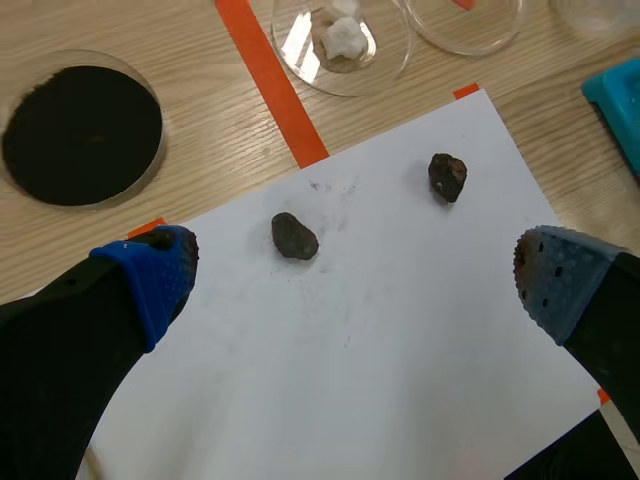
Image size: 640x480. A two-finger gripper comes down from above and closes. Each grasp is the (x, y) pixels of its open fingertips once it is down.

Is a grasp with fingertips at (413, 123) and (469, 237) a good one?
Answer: Yes

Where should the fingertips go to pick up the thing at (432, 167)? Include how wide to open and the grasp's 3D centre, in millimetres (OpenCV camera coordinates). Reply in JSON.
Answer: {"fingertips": [[415, 146], [467, 213]], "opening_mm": 52, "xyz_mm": [72, -41, 240]}

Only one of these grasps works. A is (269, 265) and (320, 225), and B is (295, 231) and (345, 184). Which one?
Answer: A

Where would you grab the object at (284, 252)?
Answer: [[263, 266], [315, 215]]

